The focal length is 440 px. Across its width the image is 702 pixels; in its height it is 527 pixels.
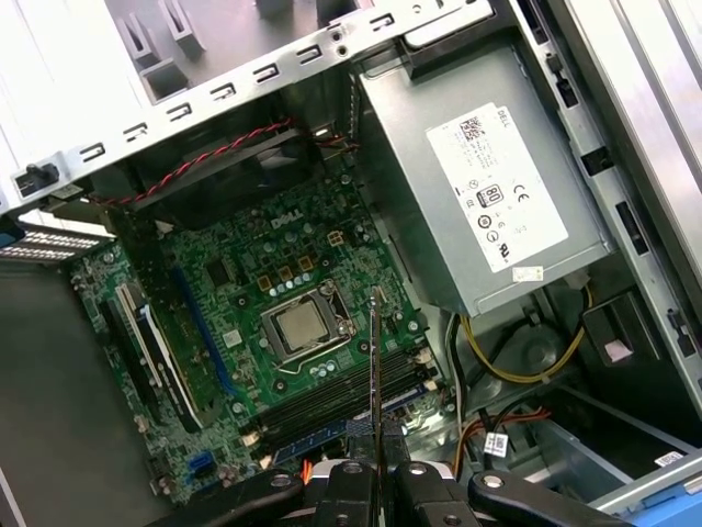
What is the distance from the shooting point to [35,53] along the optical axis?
368 mm

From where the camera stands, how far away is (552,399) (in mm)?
338

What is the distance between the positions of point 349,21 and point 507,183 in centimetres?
10.9

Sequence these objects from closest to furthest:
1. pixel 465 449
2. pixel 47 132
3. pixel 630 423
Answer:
pixel 630 423 < pixel 465 449 < pixel 47 132

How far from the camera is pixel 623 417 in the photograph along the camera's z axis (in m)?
0.27

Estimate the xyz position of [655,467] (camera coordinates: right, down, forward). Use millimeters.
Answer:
(153, 99, 215)

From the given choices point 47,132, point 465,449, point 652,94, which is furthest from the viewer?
point 47,132

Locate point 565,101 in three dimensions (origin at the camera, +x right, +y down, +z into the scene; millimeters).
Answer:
(104, -80, 207)

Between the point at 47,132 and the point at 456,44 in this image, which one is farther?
the point at 47,132

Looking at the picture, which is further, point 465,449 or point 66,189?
point 465,449

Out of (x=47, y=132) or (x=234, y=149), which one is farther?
(x=47, y=132)

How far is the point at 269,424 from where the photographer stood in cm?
34.5

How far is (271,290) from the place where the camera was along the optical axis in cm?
35.4

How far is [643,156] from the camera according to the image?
19.6 cm

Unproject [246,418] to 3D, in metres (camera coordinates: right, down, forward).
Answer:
(-0.082, 0.120, 0.345)

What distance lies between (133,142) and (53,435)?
0.20m

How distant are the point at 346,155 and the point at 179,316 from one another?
18.0 centimetres

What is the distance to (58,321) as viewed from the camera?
0.32m

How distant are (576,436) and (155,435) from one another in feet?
1.03

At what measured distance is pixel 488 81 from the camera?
8.53 inches

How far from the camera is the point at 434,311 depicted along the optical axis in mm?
363

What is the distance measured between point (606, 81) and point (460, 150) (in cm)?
7.0

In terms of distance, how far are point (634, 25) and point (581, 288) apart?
0.15 meters
